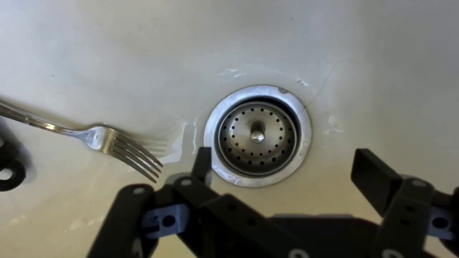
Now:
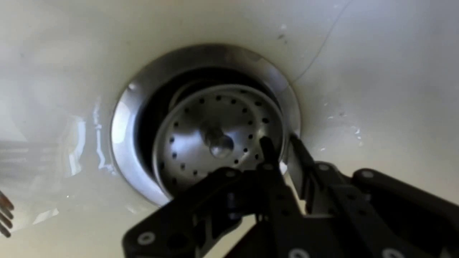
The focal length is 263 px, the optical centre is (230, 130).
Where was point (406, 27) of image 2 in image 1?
[371, 76]
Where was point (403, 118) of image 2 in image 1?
[376, 129]
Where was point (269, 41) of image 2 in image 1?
[293, 83]
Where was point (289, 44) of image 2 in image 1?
[304, 85]
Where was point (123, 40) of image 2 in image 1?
[218, 83]
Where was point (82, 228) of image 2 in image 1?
hidden
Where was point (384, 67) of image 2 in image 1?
[360, 98]
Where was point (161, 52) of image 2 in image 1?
[236, 89]
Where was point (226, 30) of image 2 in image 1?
[270, 78]
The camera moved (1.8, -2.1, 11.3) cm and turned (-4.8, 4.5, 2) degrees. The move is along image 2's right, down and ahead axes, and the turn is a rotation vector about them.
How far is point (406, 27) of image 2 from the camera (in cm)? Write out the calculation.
In image 1: (371, 76)
Lens distortion: small
Without the rotation = (371, 76) rotated by (4.8, -4.5, -2) degrees = (346, 51)
Disparity in x = 346 − 406 = -60 px
Pixels from centre = 346 − 230 = 116 px
Depth = (focal length × move right − pixels from centre × move ahead) / disparity = (263 × 1.8 − 116 × 11.3) / (-60) = (473.4 − 1310.8) / (-60) = -837.4 / (-60) = 14.0 cm
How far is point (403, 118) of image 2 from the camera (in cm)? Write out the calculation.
In image 1: (376, 129)
Lens distortion: small
Without the rotation = (376, 129) rotated by (4.8, -4.5, -2) degrees = (350, 103)
Disparity in x = 350 − 403 = -53 px
Pixels from centre = 350 − 230 = 120 px
Depth = (focal length × move right − pixels from centre × move ahead) / disparity = (263 × 1.8 − 120 × 11.3) / (-53) = (473.4 − 1356) / (-53) = -882.6 / (-53) = 16.7 cm
